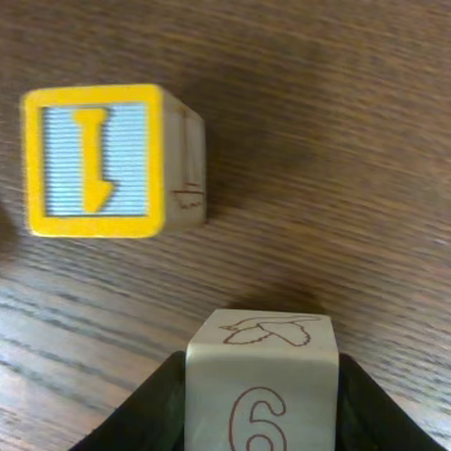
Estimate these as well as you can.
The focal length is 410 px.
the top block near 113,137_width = 4.0 centimetres.
